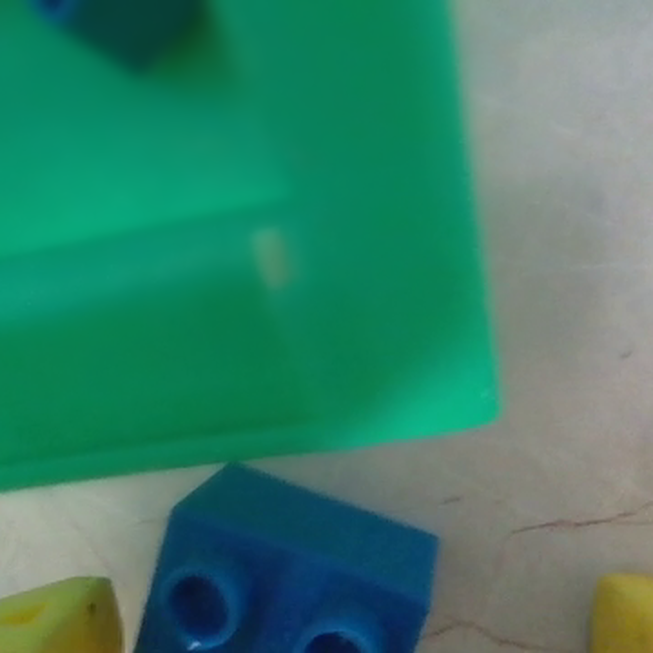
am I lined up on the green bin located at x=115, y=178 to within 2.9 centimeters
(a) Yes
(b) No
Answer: b
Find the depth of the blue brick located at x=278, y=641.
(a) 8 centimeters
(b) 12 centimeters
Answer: a
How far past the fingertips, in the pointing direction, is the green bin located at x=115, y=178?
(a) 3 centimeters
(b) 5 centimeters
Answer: a
